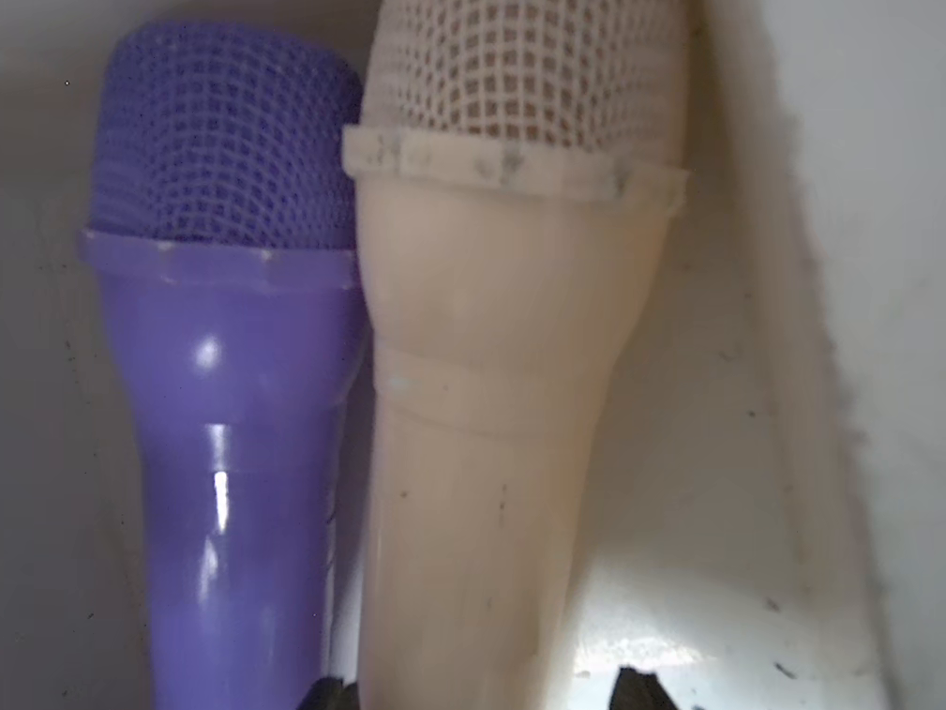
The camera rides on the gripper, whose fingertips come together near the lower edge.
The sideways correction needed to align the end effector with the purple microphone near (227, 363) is 1.6 inches left.
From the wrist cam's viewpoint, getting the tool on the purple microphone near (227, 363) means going up.
